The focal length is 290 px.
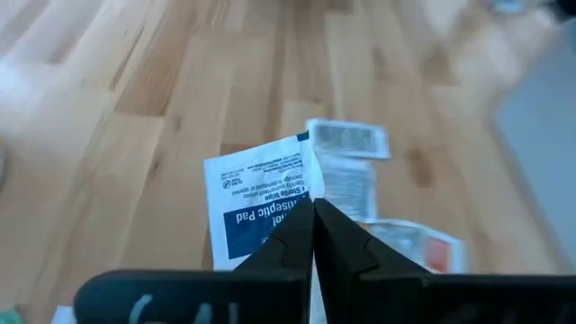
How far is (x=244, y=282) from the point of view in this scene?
0.112 ft

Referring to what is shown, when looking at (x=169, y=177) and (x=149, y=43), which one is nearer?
(x=169, y=177)

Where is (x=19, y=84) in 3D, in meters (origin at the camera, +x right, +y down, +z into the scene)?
(-0.207, -0.061, 0.220)

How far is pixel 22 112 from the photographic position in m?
0.206

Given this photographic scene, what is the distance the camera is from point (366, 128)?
0.240 meters

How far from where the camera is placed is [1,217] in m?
0.166

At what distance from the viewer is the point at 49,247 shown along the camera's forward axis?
16.0 centimetres

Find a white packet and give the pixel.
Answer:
(261,205)

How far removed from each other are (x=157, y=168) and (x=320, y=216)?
14.6 cm

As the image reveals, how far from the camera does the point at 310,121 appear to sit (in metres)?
0.236

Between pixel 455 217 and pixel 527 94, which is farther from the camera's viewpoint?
pixel 527 94

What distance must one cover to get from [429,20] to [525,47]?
118 millimetres

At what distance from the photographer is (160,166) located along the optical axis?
0.197m

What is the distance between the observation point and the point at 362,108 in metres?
0.253

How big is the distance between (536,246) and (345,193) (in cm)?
13.8

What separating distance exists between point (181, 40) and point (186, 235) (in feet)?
0.630

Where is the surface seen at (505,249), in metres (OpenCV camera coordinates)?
(0.146, 0.058, 0.195)

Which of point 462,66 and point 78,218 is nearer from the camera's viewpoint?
point 78,218
